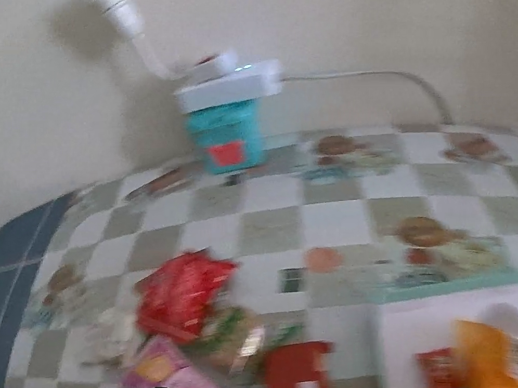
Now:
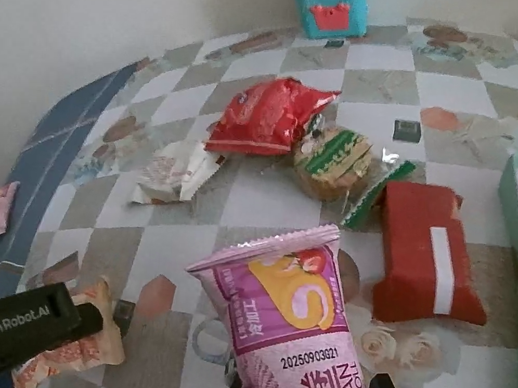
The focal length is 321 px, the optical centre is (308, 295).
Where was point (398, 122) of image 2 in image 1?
[284, 273]
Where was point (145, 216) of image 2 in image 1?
[97, 374]
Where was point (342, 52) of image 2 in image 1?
[240, 190]
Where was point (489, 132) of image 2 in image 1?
[366, 261]
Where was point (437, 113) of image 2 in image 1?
[318, 253]
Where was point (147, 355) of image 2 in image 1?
out of view
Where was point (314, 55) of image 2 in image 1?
[216, 197]
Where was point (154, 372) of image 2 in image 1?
out of view
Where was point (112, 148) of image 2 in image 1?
[58, 299]
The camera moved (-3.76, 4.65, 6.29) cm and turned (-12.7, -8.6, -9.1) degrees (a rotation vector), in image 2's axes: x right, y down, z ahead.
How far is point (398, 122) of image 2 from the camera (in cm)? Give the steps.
Match in image 1: (284, 273)
Lens distortion: too large to triangulate
Depth by eye ≈ 20.7 cm
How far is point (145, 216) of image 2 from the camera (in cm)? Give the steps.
Match in image 1: (97, 374)
Lens distortion: too large to triangulate
Depth by eye ≈ 21.9 cm
